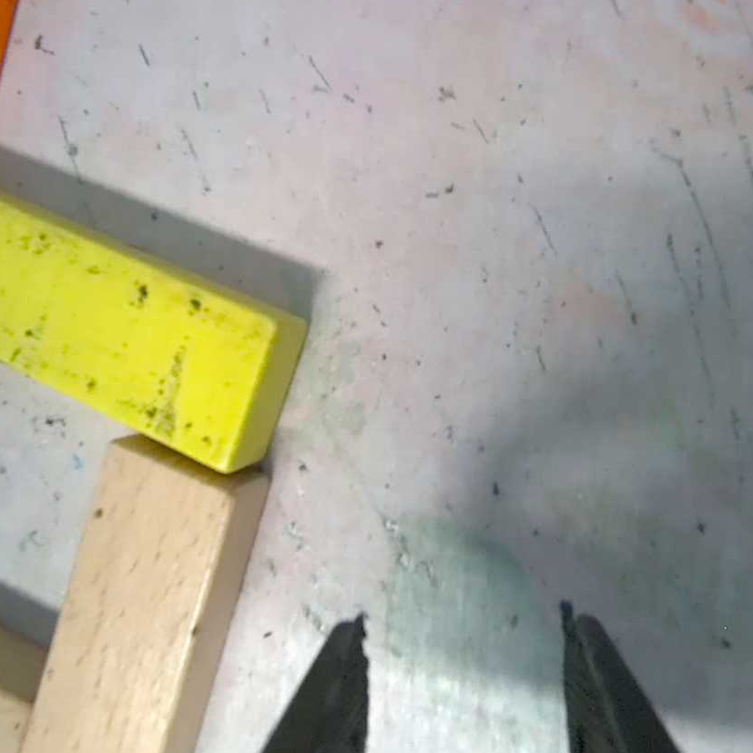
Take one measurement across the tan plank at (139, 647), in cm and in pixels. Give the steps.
Actual size ~ 3.4 cm
Edge pixels: (58, 624), (216, 669)
Size in the image = sqrt((216 - 58)**2 + (669 - 624)**2) = 164 px
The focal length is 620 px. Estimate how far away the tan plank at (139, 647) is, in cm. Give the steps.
Depth = focal length * actual size / size in the image = 620 * 3.4 / 164 = 12.9 cm
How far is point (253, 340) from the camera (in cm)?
11.7
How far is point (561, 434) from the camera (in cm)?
11.7
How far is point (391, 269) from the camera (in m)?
0.126
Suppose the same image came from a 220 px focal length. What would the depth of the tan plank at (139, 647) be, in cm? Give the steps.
Depth = focal length * actual size / size in the image = 220 * 3.4 / 164 = 4.6 cm
